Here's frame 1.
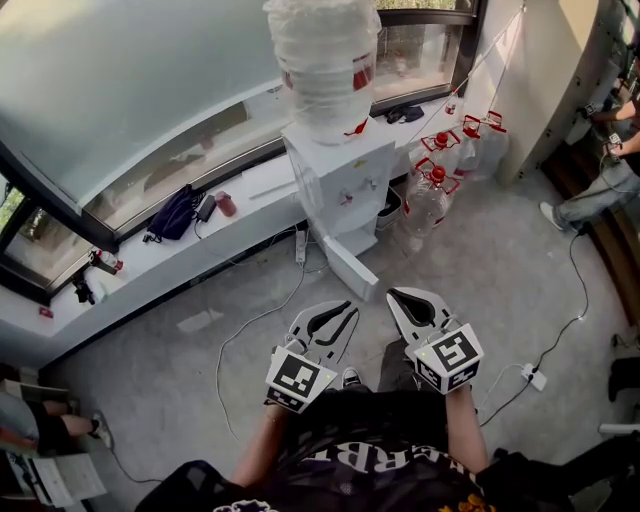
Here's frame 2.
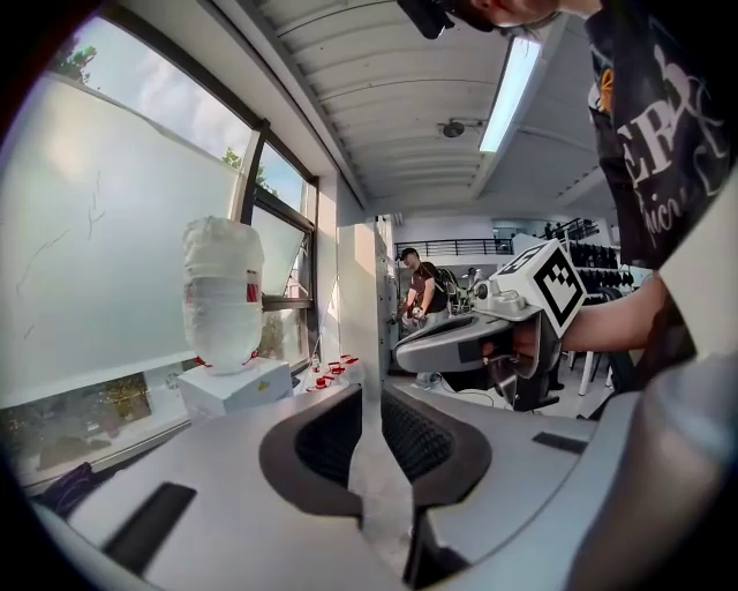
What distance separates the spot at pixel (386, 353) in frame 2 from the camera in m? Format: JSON {"result_m": 2.12}
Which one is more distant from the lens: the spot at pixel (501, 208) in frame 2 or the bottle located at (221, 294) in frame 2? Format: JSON {"result": "spot at pixel (501, 208) in frame 2"}
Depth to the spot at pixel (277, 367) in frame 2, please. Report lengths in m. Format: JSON {"result_m": 0.54}
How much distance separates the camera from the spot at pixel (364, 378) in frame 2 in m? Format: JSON {"result_m": 1.65}
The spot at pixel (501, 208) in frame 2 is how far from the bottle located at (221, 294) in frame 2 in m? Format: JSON {"result_m": 3.69}
